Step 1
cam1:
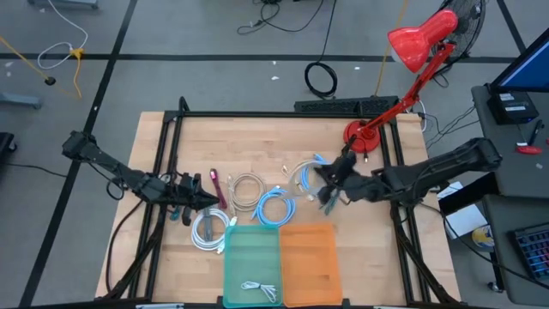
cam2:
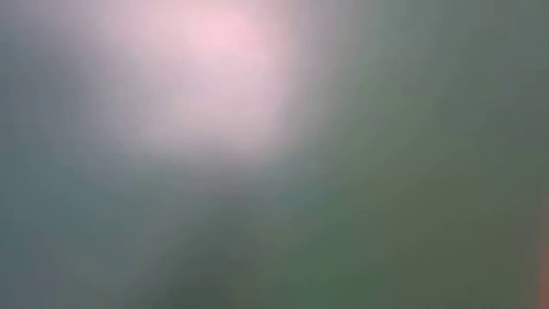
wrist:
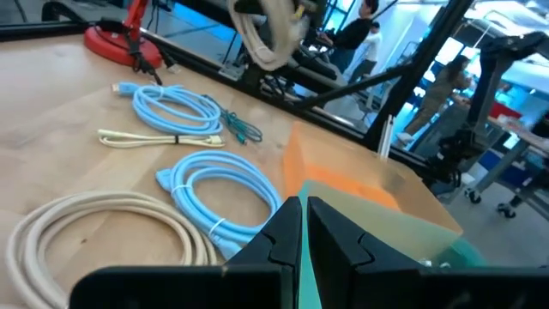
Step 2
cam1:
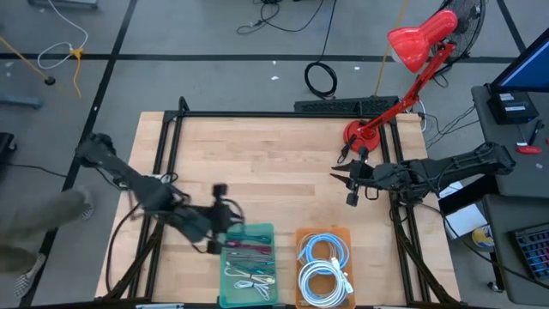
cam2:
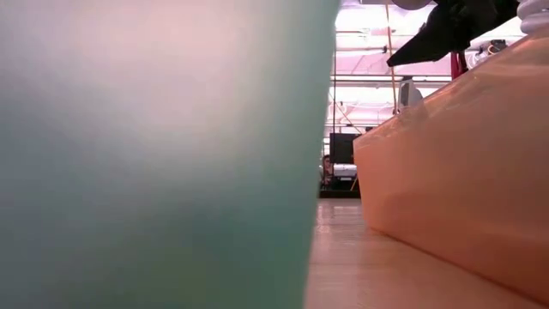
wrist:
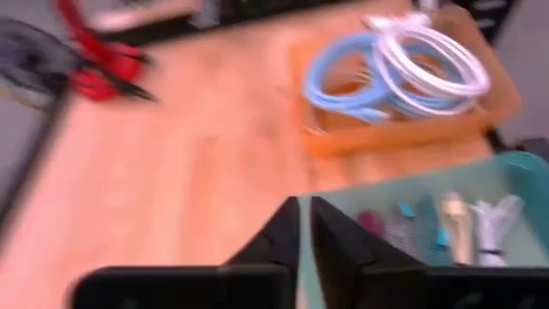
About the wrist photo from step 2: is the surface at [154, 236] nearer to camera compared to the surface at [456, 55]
nope
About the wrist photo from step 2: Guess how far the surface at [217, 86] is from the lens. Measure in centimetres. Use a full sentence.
Relative to the camera, the surface at [217, 86] sits at a depth of 49.9 centimetres.
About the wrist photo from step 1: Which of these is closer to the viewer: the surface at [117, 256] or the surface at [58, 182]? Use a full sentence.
In the comparison between the surface at [117, 256] and the surface at [58, 182], the closer to the camera is the surface at [117, 256].
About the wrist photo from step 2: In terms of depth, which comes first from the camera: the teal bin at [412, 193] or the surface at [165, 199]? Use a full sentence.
Out of the teal bin at [412, 193] and the surface at [165, 199], closest to the camera is the teal bin at [412, 193].
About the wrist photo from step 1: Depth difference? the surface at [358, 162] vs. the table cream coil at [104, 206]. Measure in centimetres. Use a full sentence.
The additional distance from the camera to the surface at [358, 162], beyond the table cream coil at [104, 206], is 31.7 centimetres.
